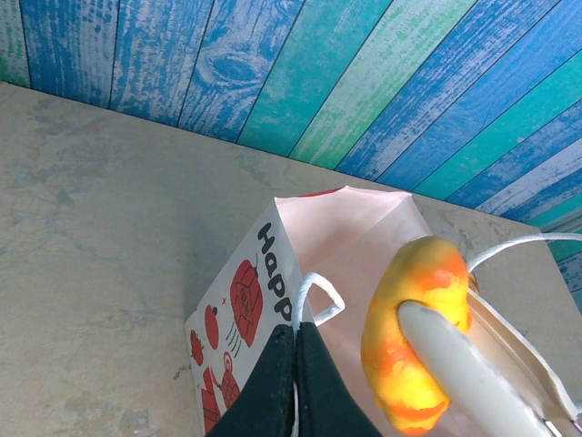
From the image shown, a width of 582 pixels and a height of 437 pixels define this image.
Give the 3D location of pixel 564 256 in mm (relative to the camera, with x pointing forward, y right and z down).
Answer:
(886, 686, 94)

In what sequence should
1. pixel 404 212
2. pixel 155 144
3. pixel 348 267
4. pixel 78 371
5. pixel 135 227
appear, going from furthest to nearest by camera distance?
pixel 155 144
pixel 135 227
pixel 78 371
pixel 348 267
pixel 404 212

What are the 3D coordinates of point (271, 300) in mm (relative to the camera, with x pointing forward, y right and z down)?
(196, -12, 45)

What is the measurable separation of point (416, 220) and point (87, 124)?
433 millimetres

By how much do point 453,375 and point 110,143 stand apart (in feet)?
1.53

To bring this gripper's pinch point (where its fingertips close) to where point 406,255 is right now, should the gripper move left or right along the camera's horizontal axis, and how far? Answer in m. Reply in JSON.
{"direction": "right", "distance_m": 0.055}

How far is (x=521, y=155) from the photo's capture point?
671 mm

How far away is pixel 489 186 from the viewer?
0.75 metres

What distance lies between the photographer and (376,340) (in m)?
0.18

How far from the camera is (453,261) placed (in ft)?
0.53

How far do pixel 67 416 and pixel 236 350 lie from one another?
0.625ft

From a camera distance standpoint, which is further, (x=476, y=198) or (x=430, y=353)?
(x=476, y=198)

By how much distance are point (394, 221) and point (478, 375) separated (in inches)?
4.84

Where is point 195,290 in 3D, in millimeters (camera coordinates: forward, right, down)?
(418, -114, 85)

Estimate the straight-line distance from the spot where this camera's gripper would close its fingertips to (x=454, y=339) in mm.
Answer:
92

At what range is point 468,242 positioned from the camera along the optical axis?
71.7 centimetres

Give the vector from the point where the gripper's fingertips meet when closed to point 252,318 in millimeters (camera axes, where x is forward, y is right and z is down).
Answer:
(127, -26, 29)

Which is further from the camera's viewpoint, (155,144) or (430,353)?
(155,144)

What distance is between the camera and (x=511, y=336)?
0.527 feet

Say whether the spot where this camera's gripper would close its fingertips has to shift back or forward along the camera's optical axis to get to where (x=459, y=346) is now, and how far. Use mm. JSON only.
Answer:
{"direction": "forward", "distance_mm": 56}

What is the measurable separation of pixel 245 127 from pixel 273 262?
40.9 cm

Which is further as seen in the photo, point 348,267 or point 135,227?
point 135,227

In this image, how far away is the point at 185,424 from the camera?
0.35m

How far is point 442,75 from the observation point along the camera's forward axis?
0.51m

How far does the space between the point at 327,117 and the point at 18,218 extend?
42.4cm

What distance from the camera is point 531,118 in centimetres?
59.3

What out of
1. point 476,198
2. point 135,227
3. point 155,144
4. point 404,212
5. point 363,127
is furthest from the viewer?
point 476,198
